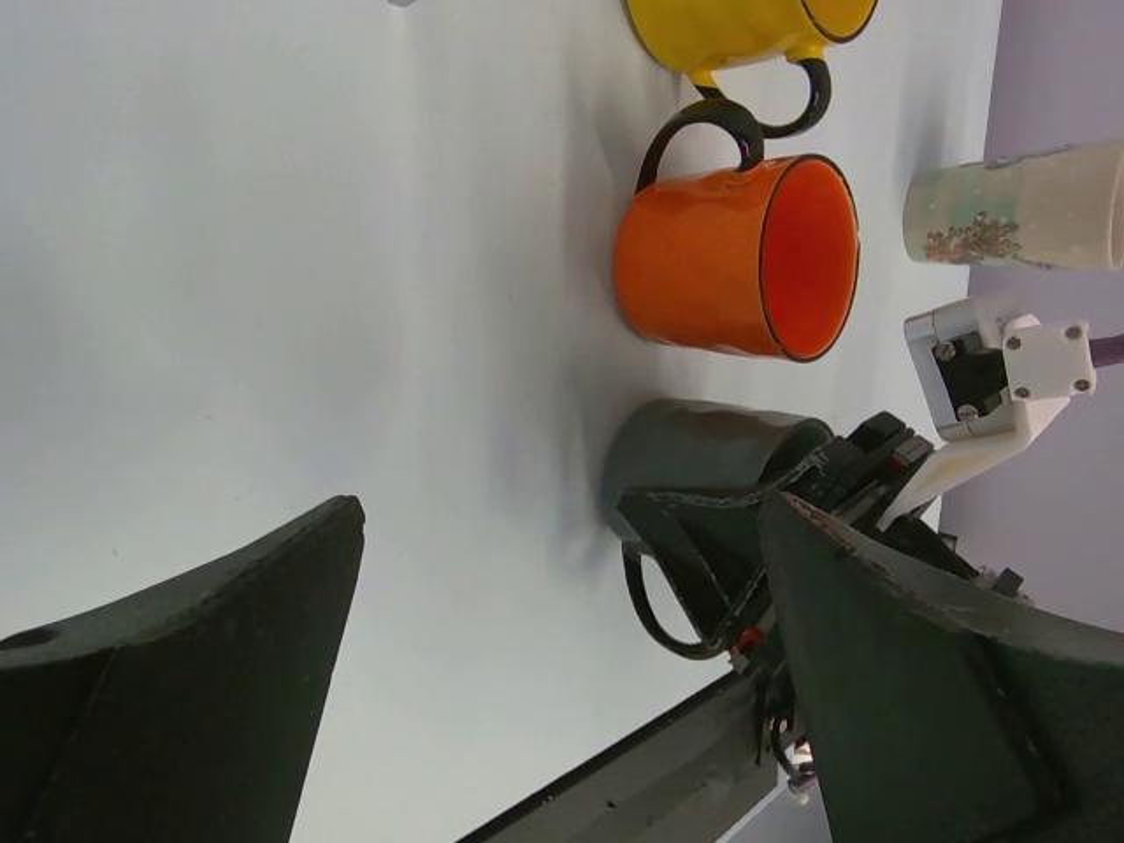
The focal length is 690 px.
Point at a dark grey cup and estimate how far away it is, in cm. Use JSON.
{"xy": [701, 473], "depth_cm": 30.4}
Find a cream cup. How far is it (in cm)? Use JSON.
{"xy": [1010, 204], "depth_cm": 50.0}
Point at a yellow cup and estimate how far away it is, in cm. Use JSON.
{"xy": [731, 27], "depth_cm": 29.2}
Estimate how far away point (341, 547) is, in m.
0.138
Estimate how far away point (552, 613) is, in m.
0.342
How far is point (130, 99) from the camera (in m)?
0.189
